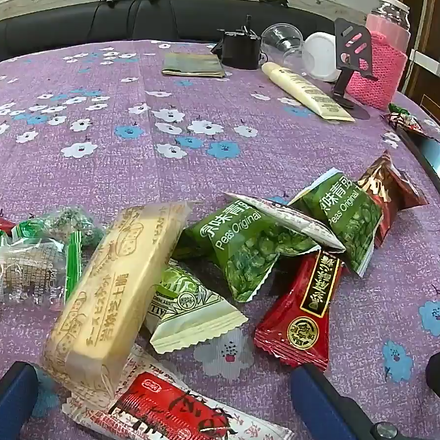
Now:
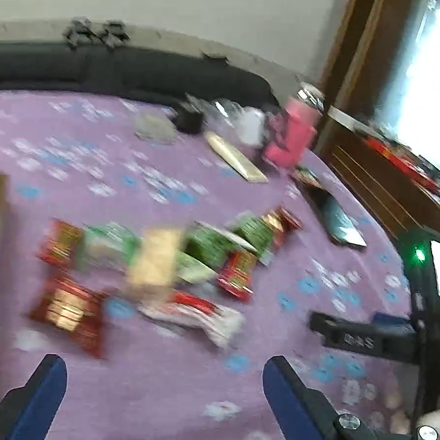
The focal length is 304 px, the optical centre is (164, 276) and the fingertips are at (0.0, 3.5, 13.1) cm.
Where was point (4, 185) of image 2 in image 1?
out of view
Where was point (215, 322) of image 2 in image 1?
out of view
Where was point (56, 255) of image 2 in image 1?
out of view
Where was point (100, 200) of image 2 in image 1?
[70, 167]
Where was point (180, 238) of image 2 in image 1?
[172, 237]
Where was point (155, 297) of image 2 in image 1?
[90, 385]
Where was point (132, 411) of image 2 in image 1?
out of view
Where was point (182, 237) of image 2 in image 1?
[179, 232]
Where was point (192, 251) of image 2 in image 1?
[200, 264]
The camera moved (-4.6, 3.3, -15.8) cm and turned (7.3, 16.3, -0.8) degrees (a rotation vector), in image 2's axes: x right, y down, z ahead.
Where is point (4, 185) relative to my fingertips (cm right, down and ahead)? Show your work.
In image 1: out of view, so can't triangulate
Estimated depth ≈ 27.0 cm
Right of the camera ≈ -16.3 cm
Down from the camera ≈ -9.4 cm
Offset = (right, down, depth) − fingertips = (-16.3, -9.4, 27.0) − (0.0, 3.5, 13.1) = (-16.3, -12.9, 13.9) cm
Between the fingers? no
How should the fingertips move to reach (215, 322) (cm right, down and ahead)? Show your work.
In image 1: out of view, so can't triangulate
Estimated depth ≈ 23.0 cm
Right of the camera = (x − centre x) × depth ÷ focal length = (215 − 164) × 23.0 ÷ 304 = 3.9 cm
Down from the camera = (y − centre y) × depth ÷ focal length = (322 − 276) × 23.0 ÷ 304 = 3.5 cm
Offset = (right, down, depth) − fingertips = (3.9, 3.5, 23.0) − (0.0, 3.5, 13.1) = (3.9, 0.0, 9.9) cm
Between the fingers? no
